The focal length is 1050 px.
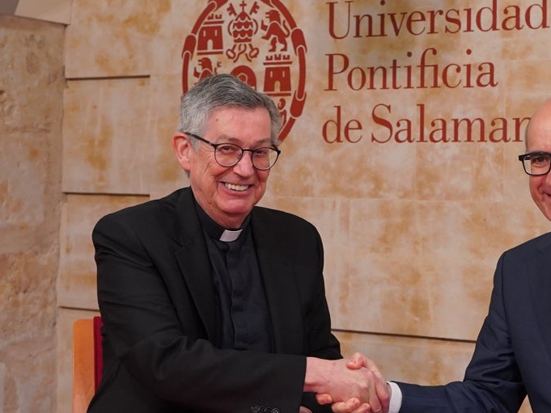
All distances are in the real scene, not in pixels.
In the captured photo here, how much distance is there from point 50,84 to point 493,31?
7.19 ft

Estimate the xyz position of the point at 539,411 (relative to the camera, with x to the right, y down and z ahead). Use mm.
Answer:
(672, 524, 2644)

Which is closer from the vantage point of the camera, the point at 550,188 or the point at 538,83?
the point at 550,188

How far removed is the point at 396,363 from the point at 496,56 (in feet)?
4.42

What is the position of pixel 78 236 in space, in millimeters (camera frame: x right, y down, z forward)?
(-959, 144, 5190)

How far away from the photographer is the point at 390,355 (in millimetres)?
4415

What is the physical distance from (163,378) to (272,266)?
557mm

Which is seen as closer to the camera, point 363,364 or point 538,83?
point 363,364

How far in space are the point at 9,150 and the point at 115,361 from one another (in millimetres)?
2412

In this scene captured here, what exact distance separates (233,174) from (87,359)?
94 cm

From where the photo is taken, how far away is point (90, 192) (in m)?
5.13

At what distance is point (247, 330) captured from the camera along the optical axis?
2865 mm

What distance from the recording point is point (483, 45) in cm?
418

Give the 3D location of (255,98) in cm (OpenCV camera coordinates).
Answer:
(-5, -29, 279)

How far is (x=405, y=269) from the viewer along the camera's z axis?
437 cm

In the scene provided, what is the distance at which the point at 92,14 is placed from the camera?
511 centimetres

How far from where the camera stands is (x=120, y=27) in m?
5.03

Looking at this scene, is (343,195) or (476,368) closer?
(476,368)

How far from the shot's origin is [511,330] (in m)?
2.74

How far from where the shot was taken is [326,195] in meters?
4.56

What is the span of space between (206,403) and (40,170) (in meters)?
2.84
